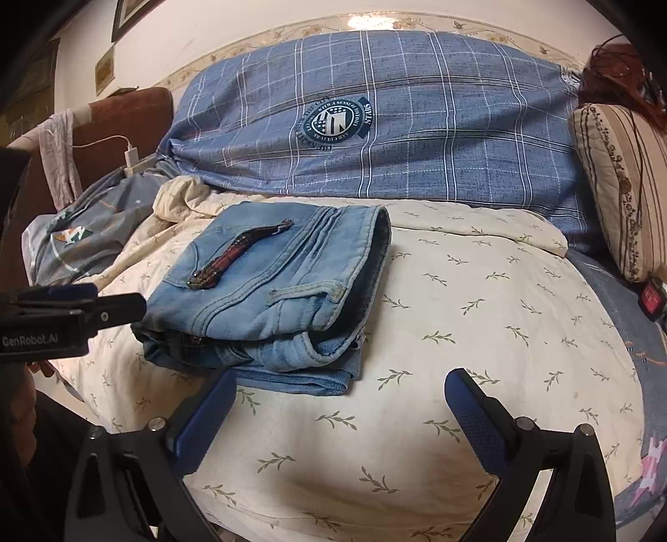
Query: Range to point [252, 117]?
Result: 0.490 m
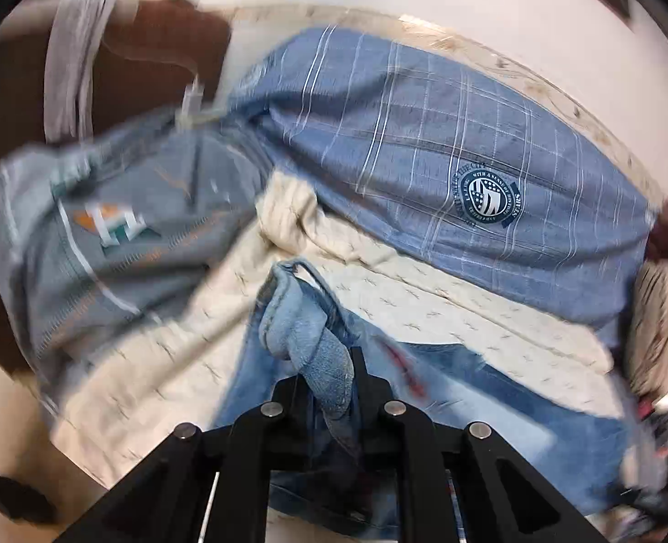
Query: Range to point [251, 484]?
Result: 0.046 m
